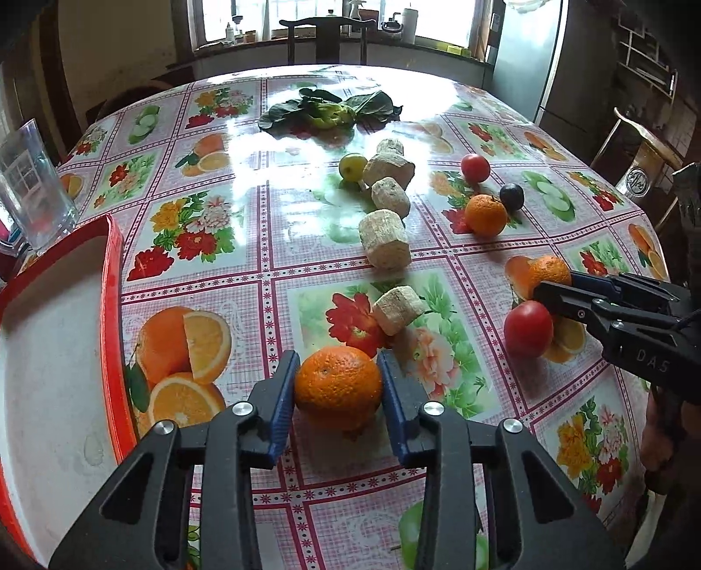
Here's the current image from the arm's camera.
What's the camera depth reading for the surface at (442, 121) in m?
About 0.306 m.

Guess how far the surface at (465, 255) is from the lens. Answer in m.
Depth: 0.177 m.

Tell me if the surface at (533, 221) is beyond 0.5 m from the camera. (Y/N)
N

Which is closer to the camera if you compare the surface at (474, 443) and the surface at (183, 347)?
That's the surface at (474, 443).

